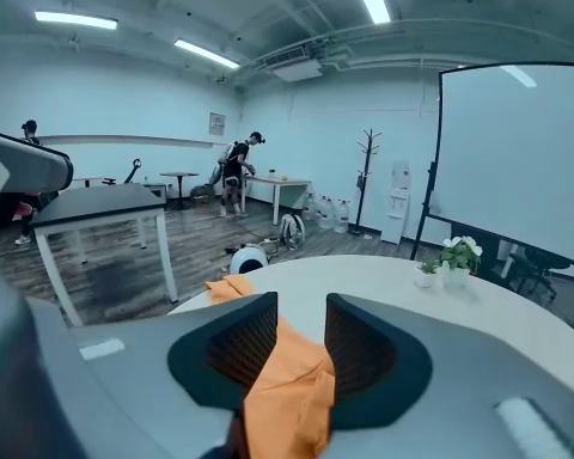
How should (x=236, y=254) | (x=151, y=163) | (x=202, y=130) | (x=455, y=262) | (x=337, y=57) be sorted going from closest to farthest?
(x=455, y=262), (x=236, y=254), (x=337, y=57), (x=151, y=163), (x=202, y=130)

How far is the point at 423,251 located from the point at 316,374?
281.1 cm

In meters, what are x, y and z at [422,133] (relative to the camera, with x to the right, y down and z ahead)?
(1.994, -1.384, 2.005)

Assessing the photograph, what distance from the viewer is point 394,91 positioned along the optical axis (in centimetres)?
210.0

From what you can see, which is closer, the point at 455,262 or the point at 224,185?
the point at 455,262

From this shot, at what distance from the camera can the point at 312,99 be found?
302.9 cm

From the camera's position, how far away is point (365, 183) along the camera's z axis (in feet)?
8.810

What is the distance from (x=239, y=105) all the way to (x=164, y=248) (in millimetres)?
4722

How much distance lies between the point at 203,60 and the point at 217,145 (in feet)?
6.641

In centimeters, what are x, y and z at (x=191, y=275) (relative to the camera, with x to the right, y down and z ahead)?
(-87.2, 43.4, 158.6)

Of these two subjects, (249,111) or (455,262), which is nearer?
(455,262)

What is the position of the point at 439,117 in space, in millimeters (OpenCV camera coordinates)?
(858, -614, 697)

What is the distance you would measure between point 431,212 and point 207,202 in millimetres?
4169

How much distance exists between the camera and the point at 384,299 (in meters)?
0.381

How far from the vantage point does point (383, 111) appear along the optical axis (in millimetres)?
2295

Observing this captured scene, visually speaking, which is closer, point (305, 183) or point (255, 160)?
point (305, 183)

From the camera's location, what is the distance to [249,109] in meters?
4.137

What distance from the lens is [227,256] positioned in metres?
1.979

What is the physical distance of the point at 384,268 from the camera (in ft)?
1.691

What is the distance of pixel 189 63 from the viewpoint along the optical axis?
2672 mm

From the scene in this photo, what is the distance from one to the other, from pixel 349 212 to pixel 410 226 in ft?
3.378

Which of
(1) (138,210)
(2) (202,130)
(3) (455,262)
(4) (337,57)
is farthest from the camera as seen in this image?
(2) (202,130)

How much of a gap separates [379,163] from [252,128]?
326.0 cm
